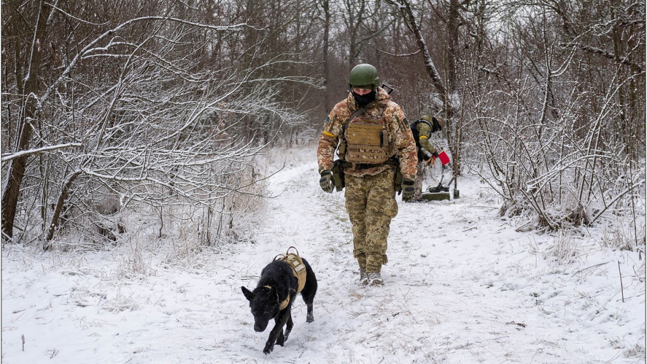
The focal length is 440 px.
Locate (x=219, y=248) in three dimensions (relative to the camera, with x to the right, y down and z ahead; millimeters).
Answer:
(-1571, 1001, 6684)

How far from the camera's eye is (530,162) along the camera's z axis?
612cm

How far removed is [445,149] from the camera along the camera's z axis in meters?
14.2

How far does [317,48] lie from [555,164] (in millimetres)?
23012

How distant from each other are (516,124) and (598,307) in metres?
3.49

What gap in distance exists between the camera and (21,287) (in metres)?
4.31

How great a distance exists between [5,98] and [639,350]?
6.69m

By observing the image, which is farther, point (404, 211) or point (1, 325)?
point (404, 211)

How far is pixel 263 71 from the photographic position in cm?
1636

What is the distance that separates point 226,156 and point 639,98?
18.4 feet

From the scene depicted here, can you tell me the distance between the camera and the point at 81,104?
19.8ft

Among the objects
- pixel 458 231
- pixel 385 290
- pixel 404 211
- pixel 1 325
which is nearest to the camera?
pixel 1 325

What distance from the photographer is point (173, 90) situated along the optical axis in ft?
23.6

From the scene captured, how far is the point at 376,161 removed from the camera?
4.64 metres

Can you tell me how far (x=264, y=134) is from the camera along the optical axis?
68.9 feet

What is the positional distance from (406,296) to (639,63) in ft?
18.0

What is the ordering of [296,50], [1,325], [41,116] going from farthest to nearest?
[296,50] → [41,116] → [1,325]

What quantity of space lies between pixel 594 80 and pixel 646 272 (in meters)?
4.89

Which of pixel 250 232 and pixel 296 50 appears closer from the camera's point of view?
pixel 250 232

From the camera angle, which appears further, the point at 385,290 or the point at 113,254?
the point at 113,254

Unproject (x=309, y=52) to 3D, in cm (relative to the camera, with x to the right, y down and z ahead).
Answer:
(-69, -612, 2100)

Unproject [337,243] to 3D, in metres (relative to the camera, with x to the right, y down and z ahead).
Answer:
(0.21, 0.95, 6.84)

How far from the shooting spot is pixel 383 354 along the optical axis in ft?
10.5
